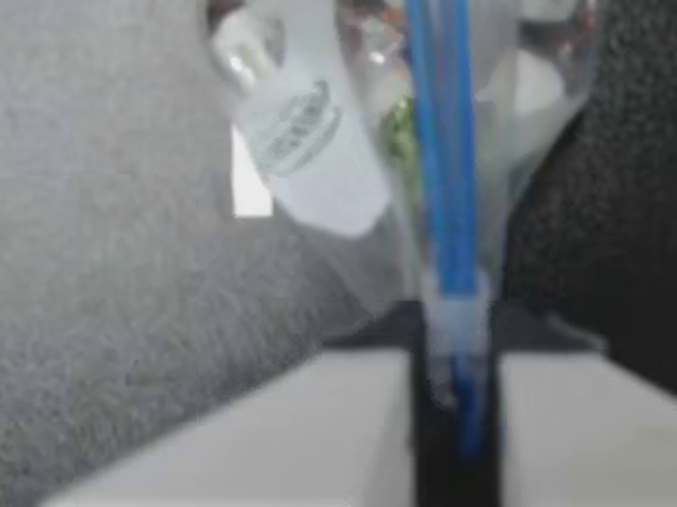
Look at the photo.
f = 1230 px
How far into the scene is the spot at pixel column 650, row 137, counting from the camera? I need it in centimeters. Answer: 27.9 centimeters
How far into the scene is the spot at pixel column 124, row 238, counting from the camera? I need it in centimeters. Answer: 28.2 centimeters
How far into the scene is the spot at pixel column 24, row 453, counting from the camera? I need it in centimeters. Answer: 28.8 centimeters
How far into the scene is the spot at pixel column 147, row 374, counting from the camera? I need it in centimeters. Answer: 28.5 centimeters
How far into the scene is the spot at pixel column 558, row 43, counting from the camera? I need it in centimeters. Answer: 25.9 centimeters
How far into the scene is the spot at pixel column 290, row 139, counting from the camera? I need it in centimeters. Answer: 24.9 centimeters
